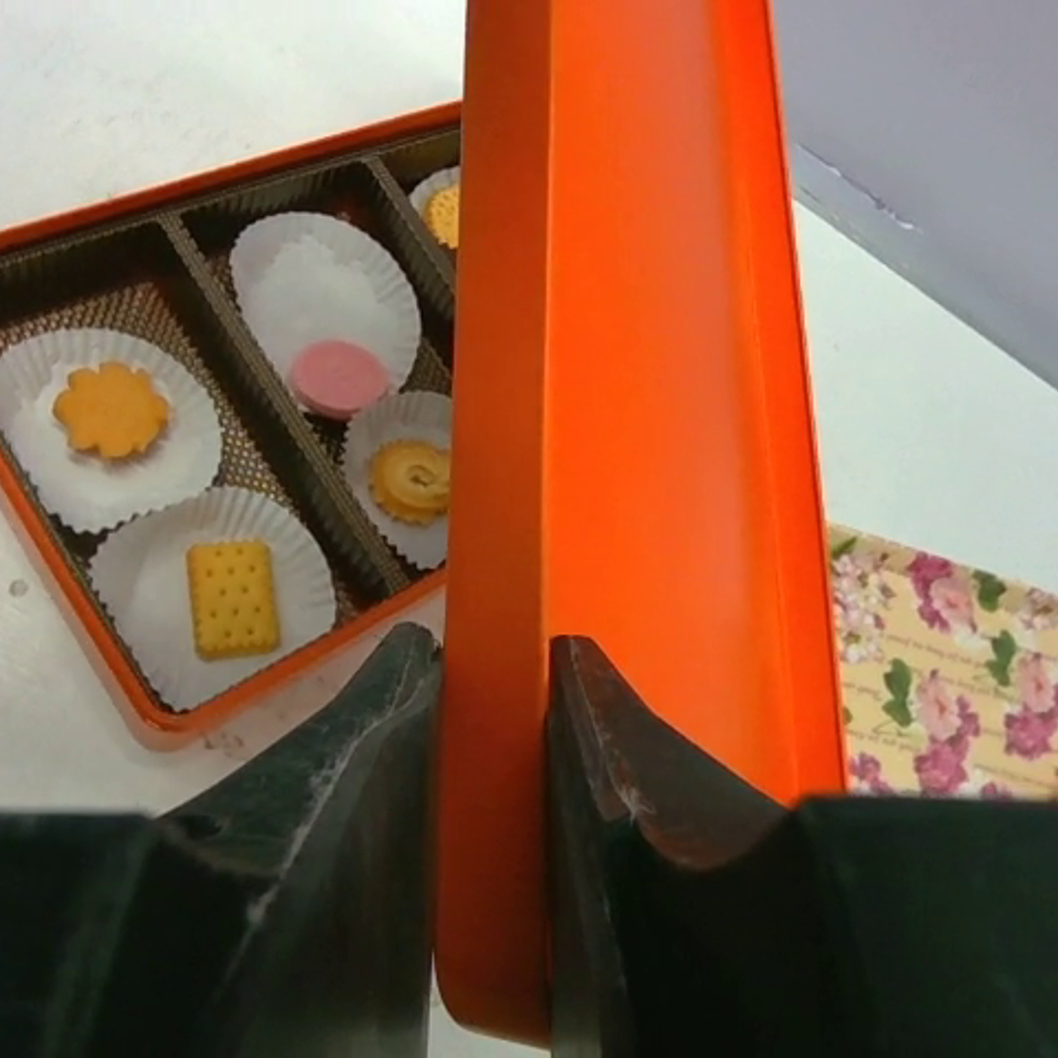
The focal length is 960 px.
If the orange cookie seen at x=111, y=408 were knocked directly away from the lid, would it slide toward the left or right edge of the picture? Left.
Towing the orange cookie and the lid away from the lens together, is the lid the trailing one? Yes.
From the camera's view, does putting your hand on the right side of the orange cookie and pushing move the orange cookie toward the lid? No.
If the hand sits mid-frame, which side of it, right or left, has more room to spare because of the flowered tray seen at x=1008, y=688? Left.
